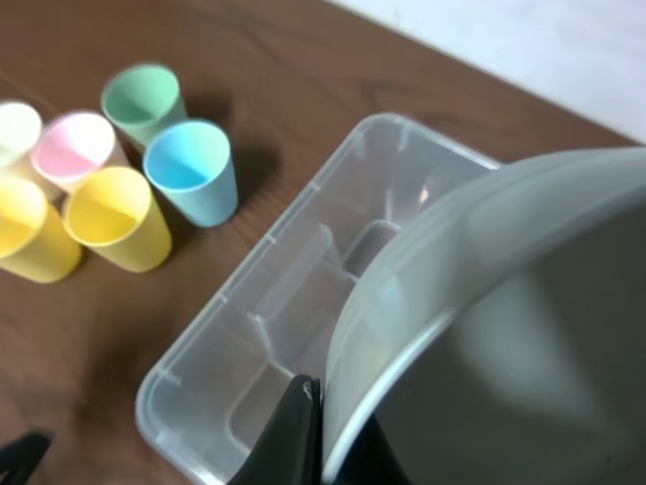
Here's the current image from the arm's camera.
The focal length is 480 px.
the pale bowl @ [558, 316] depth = 13.4cm
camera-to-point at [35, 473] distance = 38.3cm
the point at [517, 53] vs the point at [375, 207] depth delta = 7.0cm
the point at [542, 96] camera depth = 52.2cm
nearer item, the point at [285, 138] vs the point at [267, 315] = the point at [267, 315]
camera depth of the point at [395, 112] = 52.9cm
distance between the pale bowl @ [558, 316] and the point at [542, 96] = 46.2cm
